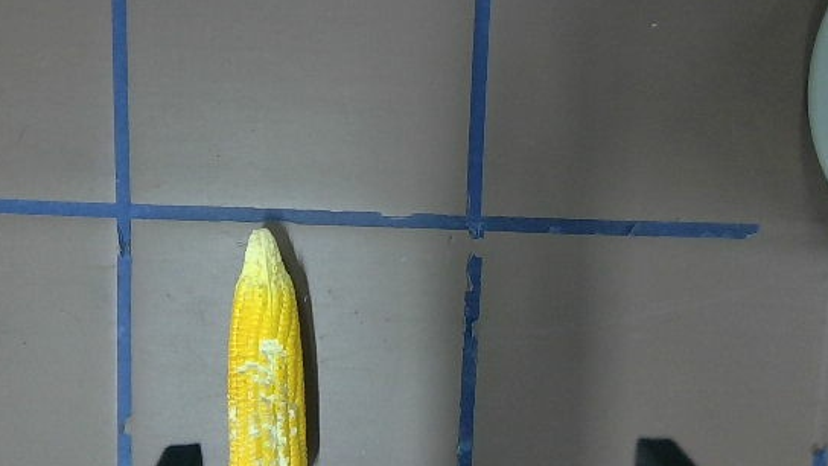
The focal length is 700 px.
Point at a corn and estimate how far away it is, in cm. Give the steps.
Position in the image: (268, 378)
Edges: (229, 374), (303, 372)
Size in pixels = √((303 - 229)² + (374 - 372)²) = 74 px
Actual size ≈ 4.9 cm
Depth = focal length · actual size / size in pixels = 700 · 4.9 / 74 = 46.4 cm
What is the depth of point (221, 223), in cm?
48.2
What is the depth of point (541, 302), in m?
0.475
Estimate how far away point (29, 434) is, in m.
0.507
